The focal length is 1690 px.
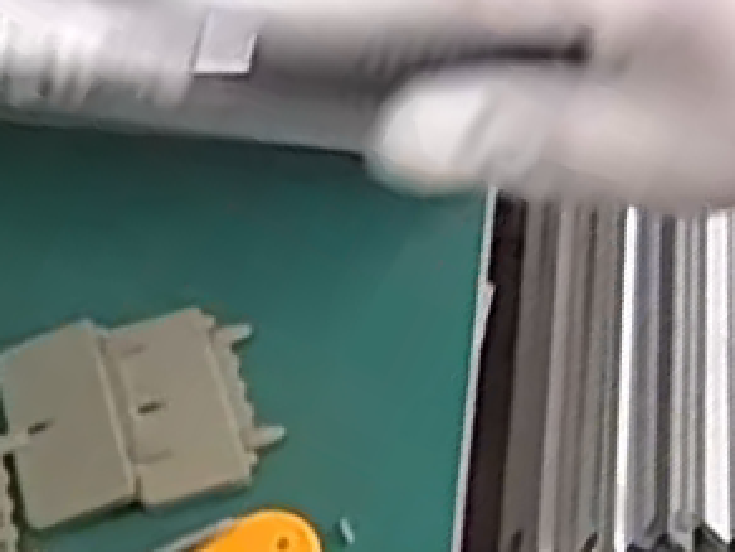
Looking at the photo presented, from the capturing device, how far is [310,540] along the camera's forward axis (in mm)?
623

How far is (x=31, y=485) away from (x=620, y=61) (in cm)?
39.5

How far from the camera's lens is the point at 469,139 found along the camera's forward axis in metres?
0.310

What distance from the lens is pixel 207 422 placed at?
0.654 m

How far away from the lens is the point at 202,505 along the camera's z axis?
2.097 feet

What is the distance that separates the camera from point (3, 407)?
665mm

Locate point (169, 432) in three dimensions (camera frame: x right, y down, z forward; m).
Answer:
(-0.075, 0.059, 0.652)

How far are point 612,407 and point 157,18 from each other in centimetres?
52.0

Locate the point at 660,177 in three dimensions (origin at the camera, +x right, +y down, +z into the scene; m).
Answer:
(0.055, -0.018, 0.314)

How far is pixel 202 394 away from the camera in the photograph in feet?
2.169

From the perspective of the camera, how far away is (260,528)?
623mm

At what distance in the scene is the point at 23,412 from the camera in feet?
2.175

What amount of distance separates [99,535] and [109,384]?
6.4cm

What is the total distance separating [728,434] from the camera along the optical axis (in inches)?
29.65

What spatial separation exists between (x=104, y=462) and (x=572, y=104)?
0.379 meters

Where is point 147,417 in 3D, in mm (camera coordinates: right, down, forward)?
(-84, 54, 659)

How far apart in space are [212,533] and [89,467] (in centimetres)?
5.6

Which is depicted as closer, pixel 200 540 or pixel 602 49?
pixel 602 49

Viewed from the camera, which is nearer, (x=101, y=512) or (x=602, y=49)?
(x=602, y=49)

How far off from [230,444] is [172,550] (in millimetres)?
47
